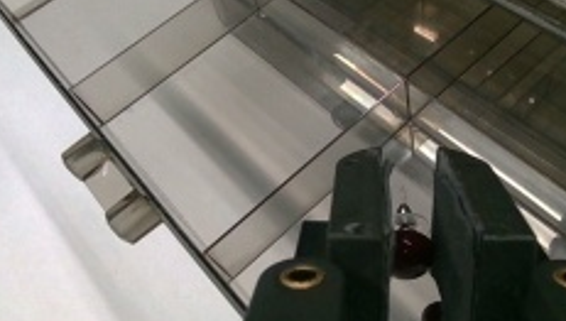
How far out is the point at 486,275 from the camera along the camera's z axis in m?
0.070

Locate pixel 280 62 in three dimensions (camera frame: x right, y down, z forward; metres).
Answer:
(-0.001, -0.047, 0.256)

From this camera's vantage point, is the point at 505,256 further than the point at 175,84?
No

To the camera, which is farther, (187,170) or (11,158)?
(11,158)

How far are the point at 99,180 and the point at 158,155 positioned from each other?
108 mm

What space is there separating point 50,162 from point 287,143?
11.1 cm

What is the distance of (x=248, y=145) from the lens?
0.242m

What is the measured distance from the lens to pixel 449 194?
0.087 metres

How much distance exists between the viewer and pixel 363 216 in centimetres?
8.1

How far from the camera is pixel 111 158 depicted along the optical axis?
142 millimetres

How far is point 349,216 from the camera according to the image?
0.081 meters

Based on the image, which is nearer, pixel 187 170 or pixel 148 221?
pixel 148 221

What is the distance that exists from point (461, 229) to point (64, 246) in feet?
0.641

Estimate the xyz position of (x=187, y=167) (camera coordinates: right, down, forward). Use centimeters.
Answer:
(-4.1, 0.3, 24.2)

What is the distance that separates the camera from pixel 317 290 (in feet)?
0.224

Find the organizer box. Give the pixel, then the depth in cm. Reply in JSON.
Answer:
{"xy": [241, 64], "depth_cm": 27.1}

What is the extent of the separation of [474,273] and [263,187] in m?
0.160

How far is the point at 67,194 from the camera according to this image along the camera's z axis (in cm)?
24.7
